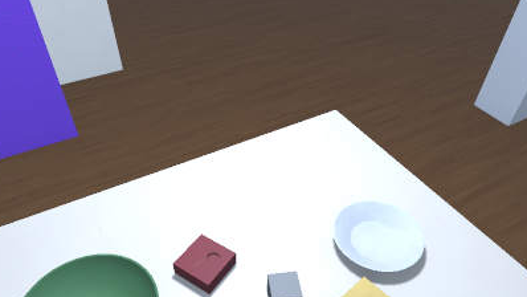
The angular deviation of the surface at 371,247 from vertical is 90 degrees.
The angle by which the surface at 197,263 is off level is 0 degrees.
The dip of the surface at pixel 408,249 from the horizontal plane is 31 degrees.
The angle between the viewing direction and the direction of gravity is 50 degrees.
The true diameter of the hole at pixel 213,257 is 2 cm.
